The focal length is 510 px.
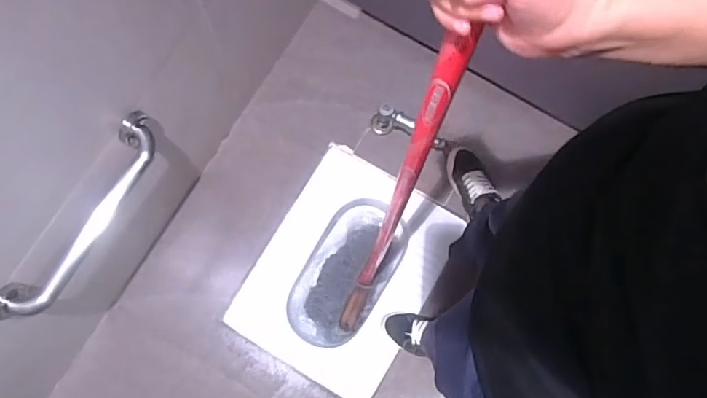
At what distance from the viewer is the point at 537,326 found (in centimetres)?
34.7

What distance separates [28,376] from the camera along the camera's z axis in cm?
110.8

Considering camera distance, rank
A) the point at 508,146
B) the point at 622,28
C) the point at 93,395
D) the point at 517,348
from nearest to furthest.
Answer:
the point at 622,28 < the point at 517,348 < the point at 93,395 < the point at 508,146

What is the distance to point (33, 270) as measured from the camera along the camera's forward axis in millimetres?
892

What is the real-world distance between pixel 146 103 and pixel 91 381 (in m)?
0.68

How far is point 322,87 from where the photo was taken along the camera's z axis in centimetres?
142.7

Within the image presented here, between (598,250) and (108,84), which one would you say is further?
(108,84)

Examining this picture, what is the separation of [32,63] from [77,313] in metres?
0.60

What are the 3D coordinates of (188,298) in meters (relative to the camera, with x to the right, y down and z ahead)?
(-0.416, 0.252, 1.283)

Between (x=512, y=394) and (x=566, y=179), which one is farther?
(x=566, y=179)

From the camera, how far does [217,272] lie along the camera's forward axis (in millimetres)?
1301

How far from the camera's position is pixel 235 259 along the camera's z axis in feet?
4.31

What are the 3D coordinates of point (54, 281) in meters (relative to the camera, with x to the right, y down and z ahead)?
(-0.519, 0.144, 0.881)

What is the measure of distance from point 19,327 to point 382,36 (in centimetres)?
111.7

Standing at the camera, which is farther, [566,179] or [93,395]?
[93,395]

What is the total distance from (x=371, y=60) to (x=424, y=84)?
161 mm

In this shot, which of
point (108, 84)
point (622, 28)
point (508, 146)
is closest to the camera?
point (622, 28)

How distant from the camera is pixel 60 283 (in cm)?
88.8

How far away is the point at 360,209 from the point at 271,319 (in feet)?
1.27

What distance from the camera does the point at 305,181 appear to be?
136.6 cm

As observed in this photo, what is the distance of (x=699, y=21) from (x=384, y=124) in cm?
108.5

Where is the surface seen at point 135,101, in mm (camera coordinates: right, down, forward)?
(-415, -183, 982)

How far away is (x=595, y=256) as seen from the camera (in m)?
0.35
